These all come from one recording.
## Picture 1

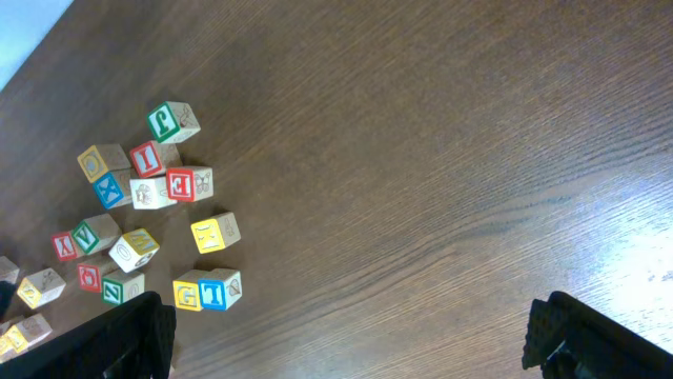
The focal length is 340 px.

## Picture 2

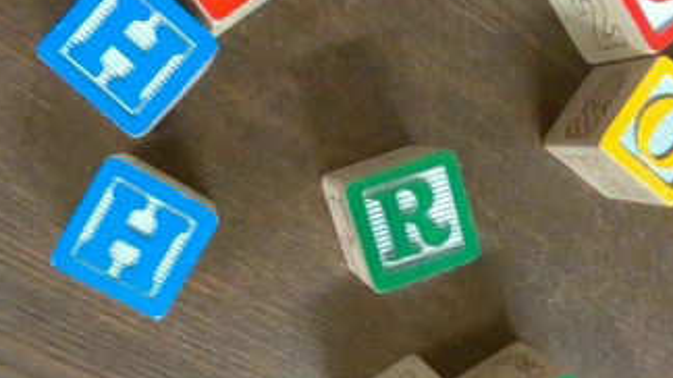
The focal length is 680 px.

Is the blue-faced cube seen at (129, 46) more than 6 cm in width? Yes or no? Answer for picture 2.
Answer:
No
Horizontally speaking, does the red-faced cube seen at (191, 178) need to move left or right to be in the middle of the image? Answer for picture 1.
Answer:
Right
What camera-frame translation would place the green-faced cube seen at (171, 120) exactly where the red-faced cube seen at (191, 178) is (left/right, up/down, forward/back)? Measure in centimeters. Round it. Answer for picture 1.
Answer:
2 cm to the right; 5 cm down; 1 cm forward
